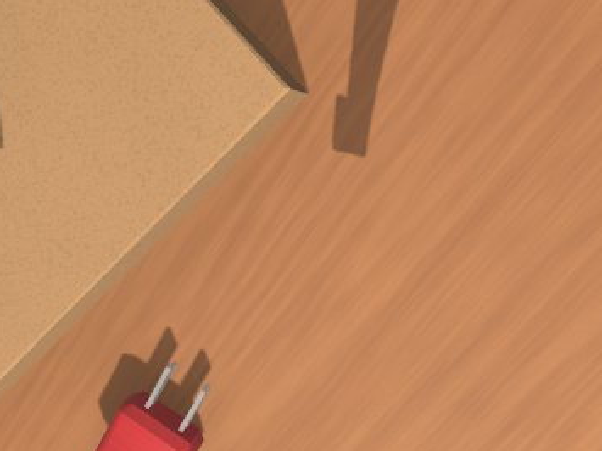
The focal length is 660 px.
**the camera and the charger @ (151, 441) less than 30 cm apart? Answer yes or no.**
Yes

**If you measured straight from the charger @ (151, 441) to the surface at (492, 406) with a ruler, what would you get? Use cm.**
9.9 cm

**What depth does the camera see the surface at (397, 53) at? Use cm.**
18.2 cm

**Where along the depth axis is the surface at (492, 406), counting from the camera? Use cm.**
19.0 cm

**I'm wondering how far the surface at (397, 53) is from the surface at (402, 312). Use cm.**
7.0 cm

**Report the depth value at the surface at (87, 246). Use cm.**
17.6 cm

